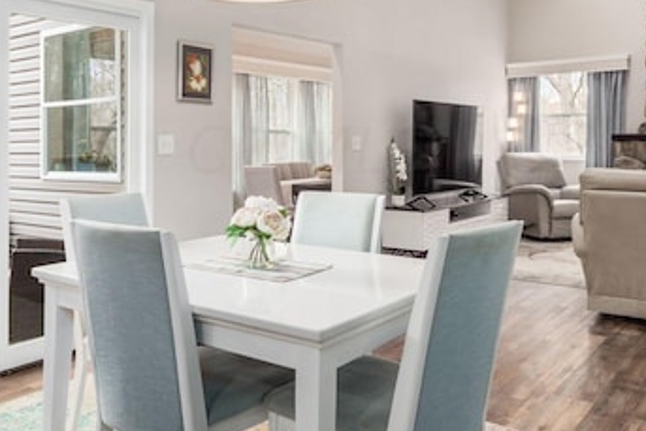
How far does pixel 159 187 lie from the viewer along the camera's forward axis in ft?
12.8

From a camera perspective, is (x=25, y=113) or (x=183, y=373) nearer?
(x=183, y=373)

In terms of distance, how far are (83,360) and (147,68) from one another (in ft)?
5.89

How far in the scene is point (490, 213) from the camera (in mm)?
7653

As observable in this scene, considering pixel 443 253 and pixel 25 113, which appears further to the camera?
pixel 25 113

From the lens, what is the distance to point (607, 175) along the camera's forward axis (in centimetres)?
422

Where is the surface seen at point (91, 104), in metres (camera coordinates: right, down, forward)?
(-1.28, -0.61, 3.67)

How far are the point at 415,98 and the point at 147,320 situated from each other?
206 inches

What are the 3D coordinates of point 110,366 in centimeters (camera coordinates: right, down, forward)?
(-56, 39, 182)

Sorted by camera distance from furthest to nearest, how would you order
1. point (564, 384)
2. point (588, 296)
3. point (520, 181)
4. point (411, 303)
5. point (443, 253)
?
point (520, 181), point (588, 296), point (564, 384), point (411, 303), point (443, 253)

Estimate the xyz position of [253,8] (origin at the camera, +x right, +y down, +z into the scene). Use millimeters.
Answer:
(-475, -1411, 4487)

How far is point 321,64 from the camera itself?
9812mm

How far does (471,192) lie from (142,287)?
576 centimetres

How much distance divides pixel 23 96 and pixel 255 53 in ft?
18.8

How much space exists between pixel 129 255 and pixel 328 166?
794 centimetres

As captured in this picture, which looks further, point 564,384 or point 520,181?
point 520,181

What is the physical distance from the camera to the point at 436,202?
629 cm

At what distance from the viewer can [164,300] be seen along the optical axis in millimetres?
1669

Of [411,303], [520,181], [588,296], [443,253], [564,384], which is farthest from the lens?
[520,181]

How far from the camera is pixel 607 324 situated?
428 cm

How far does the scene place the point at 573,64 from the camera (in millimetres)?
8127

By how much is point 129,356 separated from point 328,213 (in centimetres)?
132

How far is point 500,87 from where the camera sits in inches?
333
